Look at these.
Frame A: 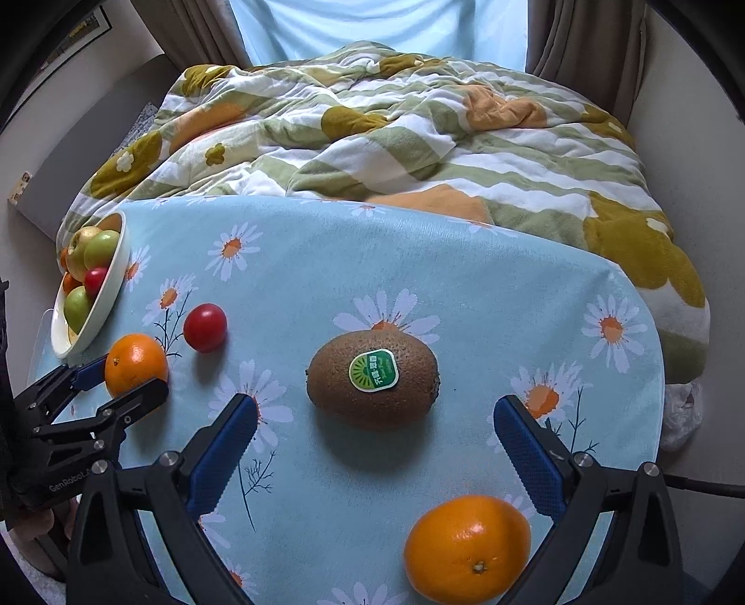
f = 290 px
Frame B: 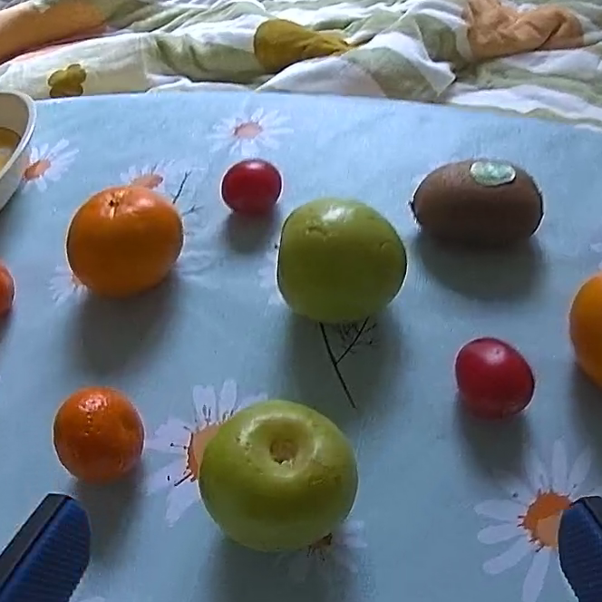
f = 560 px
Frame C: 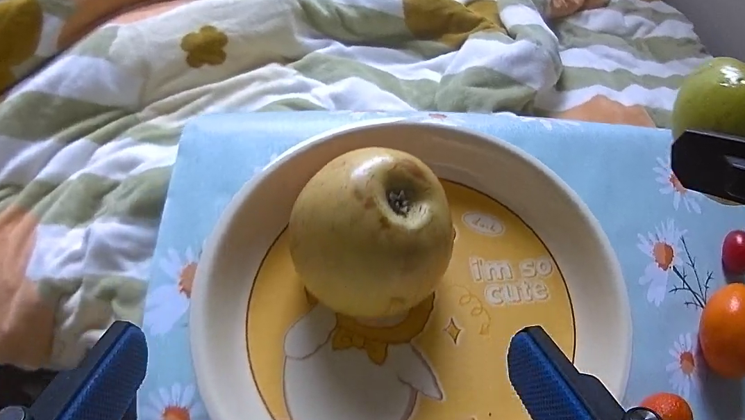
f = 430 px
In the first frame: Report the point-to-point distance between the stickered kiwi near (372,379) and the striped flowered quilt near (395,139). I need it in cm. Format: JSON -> {"answer_cm": 42.5}
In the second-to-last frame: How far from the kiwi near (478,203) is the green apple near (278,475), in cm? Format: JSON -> {"answer_cm": 16.0}
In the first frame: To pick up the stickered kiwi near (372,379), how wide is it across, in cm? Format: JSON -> {"answer_cm": 6.3}
